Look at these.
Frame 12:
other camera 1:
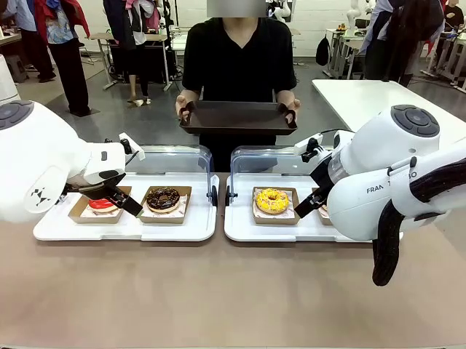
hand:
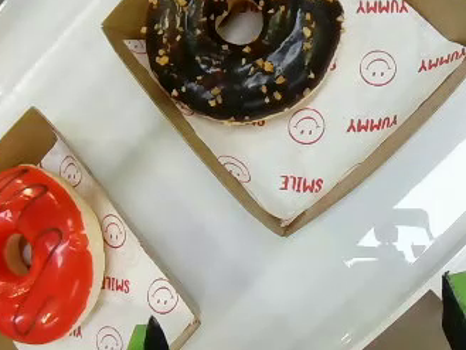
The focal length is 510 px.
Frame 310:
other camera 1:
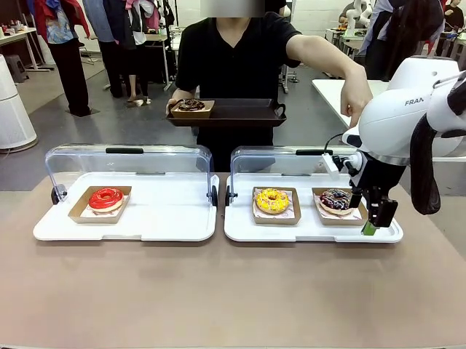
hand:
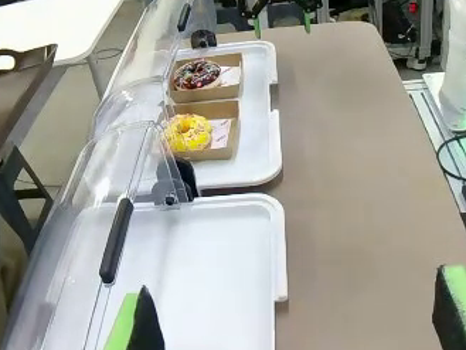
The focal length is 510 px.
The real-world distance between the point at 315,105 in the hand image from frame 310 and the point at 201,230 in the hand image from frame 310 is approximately 34.5 cm.
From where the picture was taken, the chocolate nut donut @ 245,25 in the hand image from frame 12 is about 24.3 cm away.
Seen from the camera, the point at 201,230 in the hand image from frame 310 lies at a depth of 69.6 cm.
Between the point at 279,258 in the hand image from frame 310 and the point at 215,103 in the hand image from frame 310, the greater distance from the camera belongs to the point at 215,103 in the hand image from frame 310.
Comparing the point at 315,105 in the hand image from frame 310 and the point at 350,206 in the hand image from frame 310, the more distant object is the point at 315,105 in the hand image from frame 310.
